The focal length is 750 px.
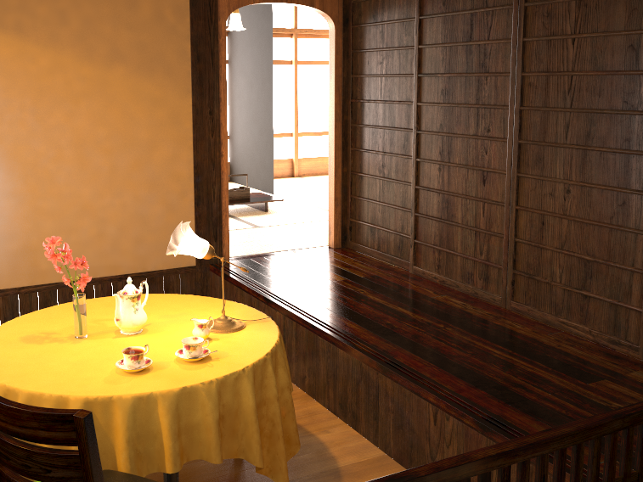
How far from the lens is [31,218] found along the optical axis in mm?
4946

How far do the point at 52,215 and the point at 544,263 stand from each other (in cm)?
317

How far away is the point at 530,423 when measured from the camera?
10.2 ft

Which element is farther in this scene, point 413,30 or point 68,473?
point 413,30

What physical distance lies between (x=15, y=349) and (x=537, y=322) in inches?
110

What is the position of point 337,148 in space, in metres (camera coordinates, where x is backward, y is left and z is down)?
(-6.02, -0.13, -0.75)

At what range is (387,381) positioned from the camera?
12.1 feet

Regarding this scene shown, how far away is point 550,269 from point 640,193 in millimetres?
748

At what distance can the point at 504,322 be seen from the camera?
14.3 ft

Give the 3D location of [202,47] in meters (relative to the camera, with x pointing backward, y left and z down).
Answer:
(-5.30, 0.85, -1.38)

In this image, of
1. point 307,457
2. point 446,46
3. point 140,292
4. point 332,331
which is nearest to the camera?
point 140,292

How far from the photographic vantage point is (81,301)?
324cm

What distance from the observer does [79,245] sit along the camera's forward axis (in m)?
5.14

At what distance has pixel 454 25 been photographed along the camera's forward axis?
4.75m

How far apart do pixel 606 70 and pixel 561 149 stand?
1.62 ft

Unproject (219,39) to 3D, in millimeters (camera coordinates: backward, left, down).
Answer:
(-5358, 738, -1461)

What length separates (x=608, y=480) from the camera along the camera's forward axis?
2.06 meters

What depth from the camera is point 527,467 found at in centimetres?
189

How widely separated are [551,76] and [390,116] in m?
1.61

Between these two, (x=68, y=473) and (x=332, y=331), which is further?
(x=332, y=331)

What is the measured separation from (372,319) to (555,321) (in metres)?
1.01

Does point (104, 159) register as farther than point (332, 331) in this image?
Yes

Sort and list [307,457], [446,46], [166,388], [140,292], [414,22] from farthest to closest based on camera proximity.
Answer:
[414,22], [446,46], [307,457], [140,292], [166,388]
